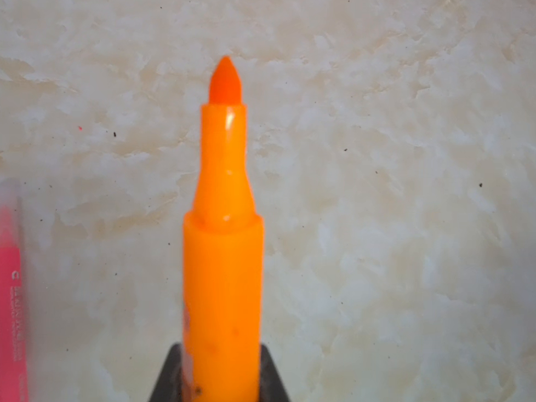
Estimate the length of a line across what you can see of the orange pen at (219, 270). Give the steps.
Physical size ≈ 1.4 cm
Opposite edges: (183, 270), (262, 271)
Apparent size = √((262 - 183)² + (271 - 270)²) = 79 px
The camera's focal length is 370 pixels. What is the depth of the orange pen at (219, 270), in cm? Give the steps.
Distance from the camera = focal length × physical size / apparent size = 370 × 1.4 / 79 = 6.6 cm
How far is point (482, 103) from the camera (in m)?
0.36
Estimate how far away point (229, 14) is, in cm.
34.0
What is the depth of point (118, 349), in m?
0.21
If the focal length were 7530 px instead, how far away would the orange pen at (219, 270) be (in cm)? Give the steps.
Distance from the camera = focal length × physical size / apparent size = 7530 × 1.4 / 79 = 133.4 cm
